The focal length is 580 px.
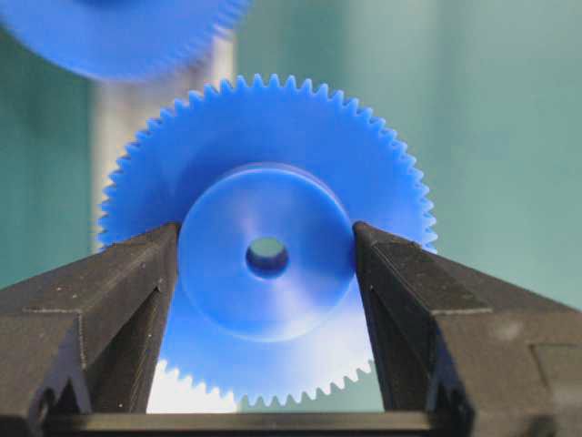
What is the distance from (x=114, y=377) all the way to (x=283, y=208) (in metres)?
0.057

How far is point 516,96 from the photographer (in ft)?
0.876

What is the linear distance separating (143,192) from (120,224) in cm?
1.1

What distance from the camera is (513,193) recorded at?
268 mm

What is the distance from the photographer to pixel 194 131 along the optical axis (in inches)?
6.07

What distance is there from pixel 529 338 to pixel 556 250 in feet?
0.717

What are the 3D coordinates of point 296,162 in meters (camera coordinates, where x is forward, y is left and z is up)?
(0.156, -0.004, 0.014)

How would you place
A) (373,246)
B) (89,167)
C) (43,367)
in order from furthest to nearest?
1. (89,167)
2. (373,246)
3. (43,367)

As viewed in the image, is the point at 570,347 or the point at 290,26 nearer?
the point at 570,347

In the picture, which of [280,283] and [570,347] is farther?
[280,283]

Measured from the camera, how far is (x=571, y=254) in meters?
0.269

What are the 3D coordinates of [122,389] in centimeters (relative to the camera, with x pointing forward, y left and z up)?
(11.2, 3.1, -3.4)

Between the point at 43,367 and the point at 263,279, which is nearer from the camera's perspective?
the point at 43,367

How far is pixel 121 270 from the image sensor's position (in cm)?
10.4

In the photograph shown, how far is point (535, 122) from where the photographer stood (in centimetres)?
26.5

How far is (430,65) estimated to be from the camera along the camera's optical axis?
274mm

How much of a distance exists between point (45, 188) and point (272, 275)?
16.1 centimetres

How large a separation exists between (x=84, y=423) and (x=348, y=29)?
0.792 ft

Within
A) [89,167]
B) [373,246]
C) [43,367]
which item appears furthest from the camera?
[89,167]

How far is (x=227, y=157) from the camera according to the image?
155mm

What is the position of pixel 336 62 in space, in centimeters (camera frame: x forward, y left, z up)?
(27.6, -2.7, 7.3)

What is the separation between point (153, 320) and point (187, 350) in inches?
1.36

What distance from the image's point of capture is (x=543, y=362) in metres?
0.069
